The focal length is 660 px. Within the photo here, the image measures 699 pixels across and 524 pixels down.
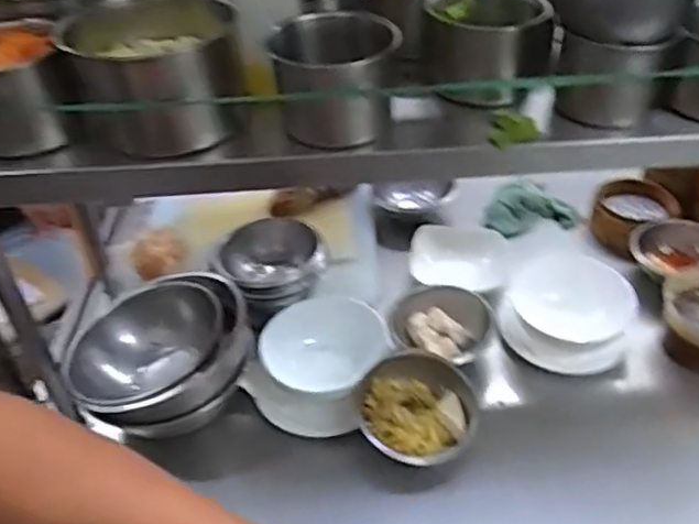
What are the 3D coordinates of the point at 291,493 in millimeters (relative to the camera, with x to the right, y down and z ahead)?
(-67, 277, 825)

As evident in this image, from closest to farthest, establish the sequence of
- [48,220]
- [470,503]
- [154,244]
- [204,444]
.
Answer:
[470,503], [204,444], [154,244], [48,220]

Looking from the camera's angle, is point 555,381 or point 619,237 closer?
point 555,381

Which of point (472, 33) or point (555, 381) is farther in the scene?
point (555, 381)

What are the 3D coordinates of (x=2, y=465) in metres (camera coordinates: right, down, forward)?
(-0.199, 0.117, 0.418)

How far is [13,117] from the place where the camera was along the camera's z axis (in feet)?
2.03

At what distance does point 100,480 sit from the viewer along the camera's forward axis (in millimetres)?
434

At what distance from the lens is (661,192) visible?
1082mm

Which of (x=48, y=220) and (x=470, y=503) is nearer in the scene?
(x=470, y=503)

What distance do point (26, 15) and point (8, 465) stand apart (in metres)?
0.43

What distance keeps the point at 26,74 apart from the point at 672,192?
0.96 metres

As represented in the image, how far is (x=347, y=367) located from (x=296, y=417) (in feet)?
0.32

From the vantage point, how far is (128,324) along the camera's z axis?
2.884 ft

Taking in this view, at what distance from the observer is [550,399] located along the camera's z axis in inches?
35.06

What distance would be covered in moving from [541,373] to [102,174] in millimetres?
609

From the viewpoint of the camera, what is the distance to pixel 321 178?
647mm

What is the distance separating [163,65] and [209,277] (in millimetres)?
382

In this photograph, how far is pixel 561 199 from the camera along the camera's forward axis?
118.1cm

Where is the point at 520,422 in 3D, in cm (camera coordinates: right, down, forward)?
(22.9, 21.3, 87.5)

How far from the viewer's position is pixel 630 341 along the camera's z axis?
90.3 centimetres

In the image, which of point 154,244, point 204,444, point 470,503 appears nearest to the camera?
point 470,503

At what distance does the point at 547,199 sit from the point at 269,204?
484mm

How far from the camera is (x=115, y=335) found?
2.859 ft
